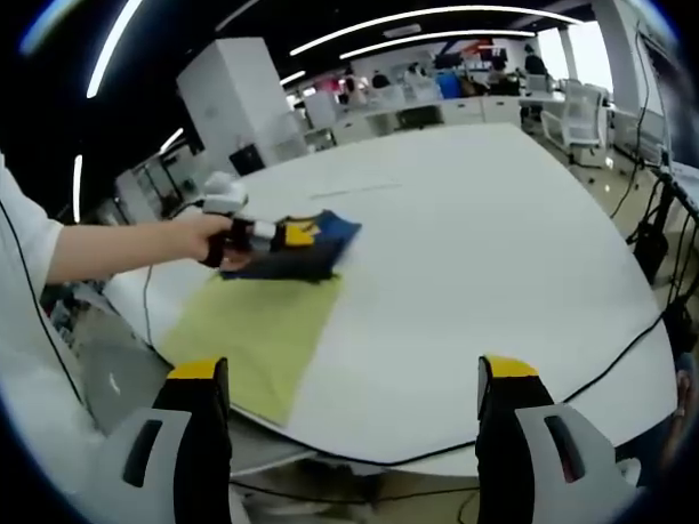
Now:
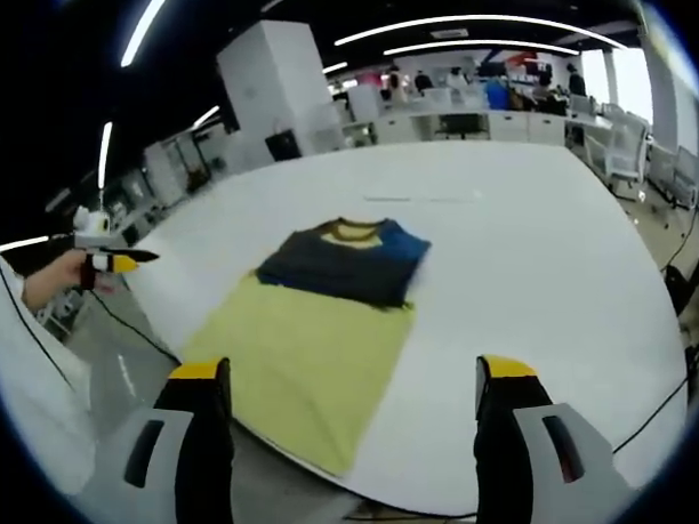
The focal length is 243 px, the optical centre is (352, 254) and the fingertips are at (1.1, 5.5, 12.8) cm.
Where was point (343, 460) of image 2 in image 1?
[283, 407]
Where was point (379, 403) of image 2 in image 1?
[312, 359]
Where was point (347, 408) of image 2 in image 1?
[286, 365]
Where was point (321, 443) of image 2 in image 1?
[266, 397]
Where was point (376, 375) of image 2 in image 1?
[308, 336]
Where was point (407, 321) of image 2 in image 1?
[335, 289]
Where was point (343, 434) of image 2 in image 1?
[282, 387]
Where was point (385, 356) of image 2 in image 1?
[316, 320]
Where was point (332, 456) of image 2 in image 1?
[275, 406]
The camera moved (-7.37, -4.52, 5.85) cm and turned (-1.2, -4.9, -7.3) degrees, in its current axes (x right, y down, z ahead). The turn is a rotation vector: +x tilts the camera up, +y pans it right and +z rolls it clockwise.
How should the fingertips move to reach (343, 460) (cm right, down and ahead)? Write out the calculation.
Match in image 1: (283, 407)
Lens distortion: too large to triangulate
Estimated depth ≈ 18.2 cm
Right of the camera ≈ -0.9 cm
Down from the camera ≈ 21.1 cm
Offset = (right, down, depth) - fingertips = (-0.9, 21.1, 18.2) - (1.1, 5.5, 12.8) = (-2.0, 15.6, 5.4) cm
Would closing now pinch that exact spot? no
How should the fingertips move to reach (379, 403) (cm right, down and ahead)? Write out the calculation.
Match in image 1: (312, 359)
Lens distortion: too large to triangulate
Estimated depth ≈ 22.8 cm
Right of the camera ≈ 3.0 cm
Down from the camera ≈ 16.2 cm
Offset = (right, down, depth) - fingertips = (3.0, 16.2, 22.8) - (1.1, 5.5, 12.8) = (1.9, 10.7, 10.0) cm
Would closing now pinch that exact spot? no
